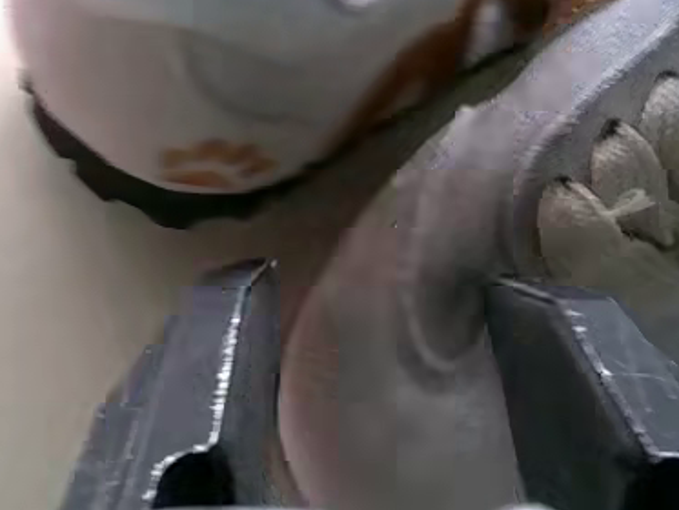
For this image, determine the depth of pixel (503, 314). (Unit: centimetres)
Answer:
9.5 centimetres
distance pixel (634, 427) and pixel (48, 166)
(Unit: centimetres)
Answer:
11.7 centimetres
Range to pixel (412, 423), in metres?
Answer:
0.103 metres
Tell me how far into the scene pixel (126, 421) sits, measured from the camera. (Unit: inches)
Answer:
2.6 inches
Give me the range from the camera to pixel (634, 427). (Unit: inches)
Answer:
2.5 inches
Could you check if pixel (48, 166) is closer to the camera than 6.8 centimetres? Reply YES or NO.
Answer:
NO
